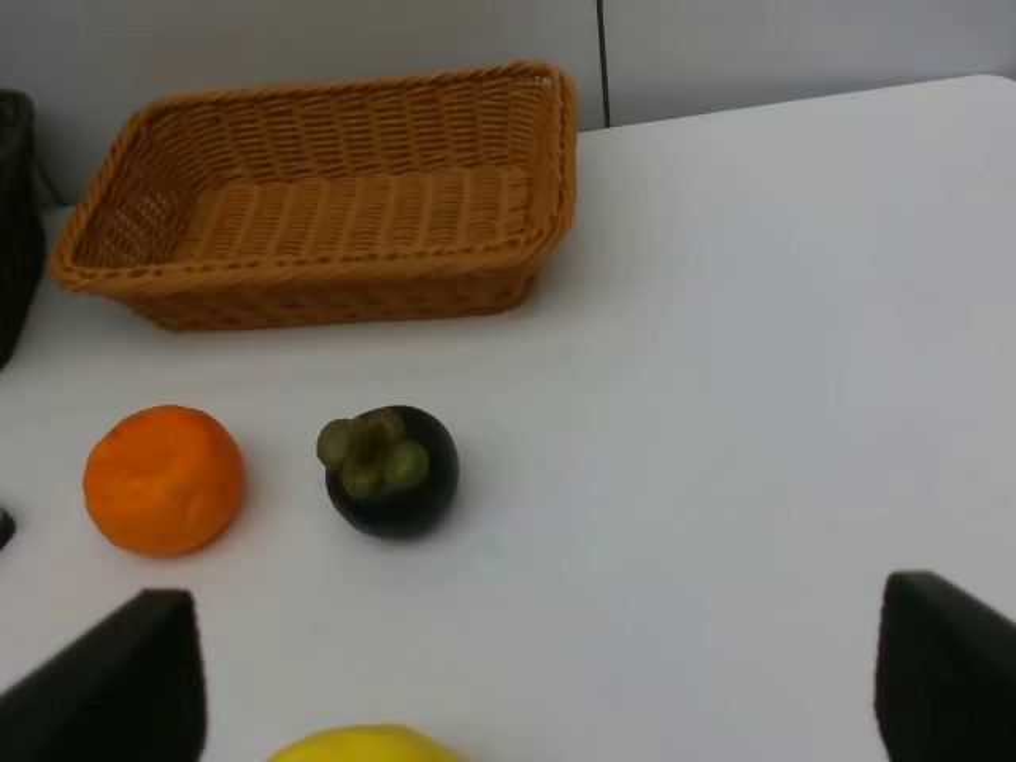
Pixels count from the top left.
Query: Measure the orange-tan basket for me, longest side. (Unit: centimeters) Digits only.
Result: 29.2
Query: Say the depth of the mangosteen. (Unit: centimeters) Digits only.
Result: 42.1
